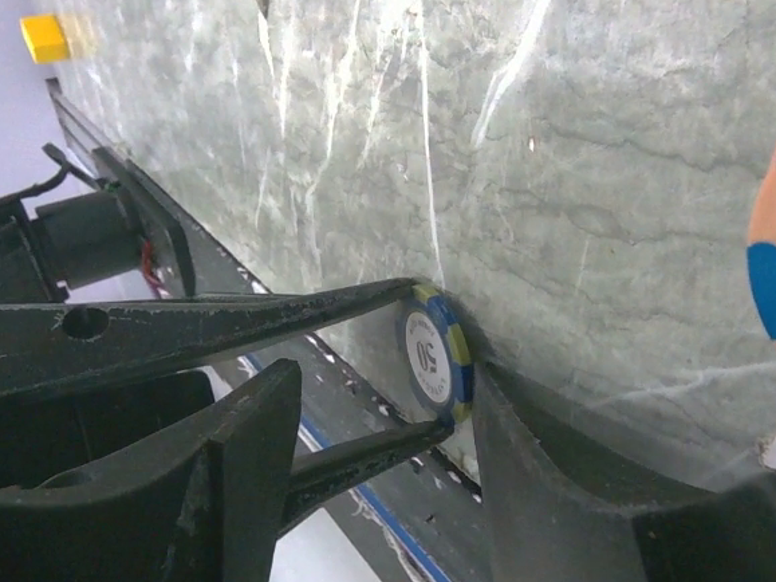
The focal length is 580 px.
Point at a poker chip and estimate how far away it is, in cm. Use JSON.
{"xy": [430, 334], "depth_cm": 15.7}
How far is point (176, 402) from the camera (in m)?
0.176
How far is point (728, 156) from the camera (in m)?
0.083
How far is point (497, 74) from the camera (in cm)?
11.2
